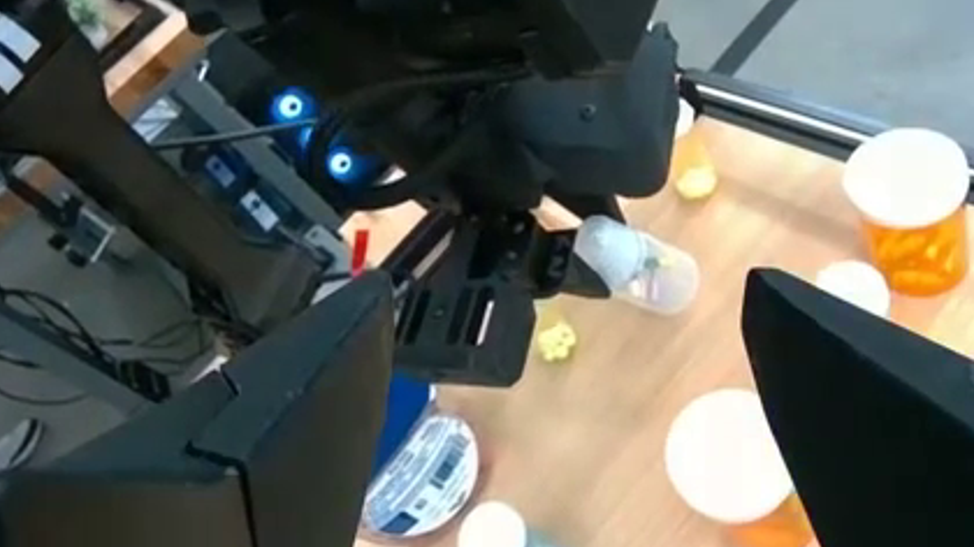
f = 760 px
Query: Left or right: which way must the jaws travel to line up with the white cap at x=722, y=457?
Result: Right.
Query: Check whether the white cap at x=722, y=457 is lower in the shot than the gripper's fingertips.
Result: Yes.
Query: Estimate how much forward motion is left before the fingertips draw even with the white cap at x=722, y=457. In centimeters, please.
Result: About 11.5 centimeters.
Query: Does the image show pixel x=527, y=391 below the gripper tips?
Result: Yes.
